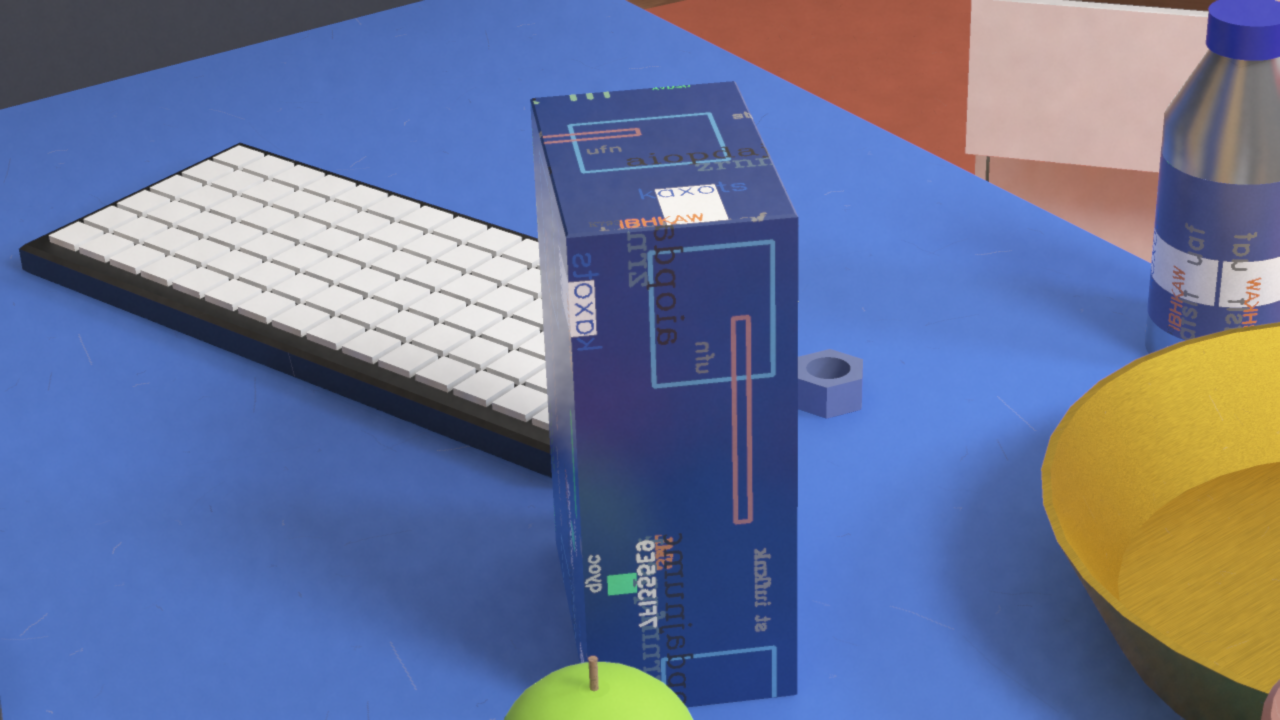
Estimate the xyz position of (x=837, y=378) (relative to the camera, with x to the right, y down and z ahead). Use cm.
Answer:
(7.4, 0.7, 87.3)

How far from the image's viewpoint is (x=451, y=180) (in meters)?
1.069

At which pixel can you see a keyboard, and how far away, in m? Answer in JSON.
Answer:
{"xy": [330, 290], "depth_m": 0.941}

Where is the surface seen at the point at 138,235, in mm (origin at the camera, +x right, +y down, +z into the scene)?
(-212, -53, 990)

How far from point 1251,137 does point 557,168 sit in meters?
0.294

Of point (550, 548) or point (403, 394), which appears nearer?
point (550, 548)

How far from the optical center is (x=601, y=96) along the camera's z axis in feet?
2.376

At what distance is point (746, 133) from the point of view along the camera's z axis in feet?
2.285

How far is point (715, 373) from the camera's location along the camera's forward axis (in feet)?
2.193

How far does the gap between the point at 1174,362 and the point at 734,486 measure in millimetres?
210

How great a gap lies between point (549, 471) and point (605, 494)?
0.159 meters

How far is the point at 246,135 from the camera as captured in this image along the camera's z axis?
3.678ft

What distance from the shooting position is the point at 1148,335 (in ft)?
2.980

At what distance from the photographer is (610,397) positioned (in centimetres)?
66.7

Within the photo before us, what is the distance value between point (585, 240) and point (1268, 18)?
323 mm

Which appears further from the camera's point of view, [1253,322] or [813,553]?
[1253,322]

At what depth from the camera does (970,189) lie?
3.425 ft

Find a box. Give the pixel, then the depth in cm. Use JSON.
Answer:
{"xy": [672, 385], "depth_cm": 66.8}

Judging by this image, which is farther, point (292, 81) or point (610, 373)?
point (292, 81)
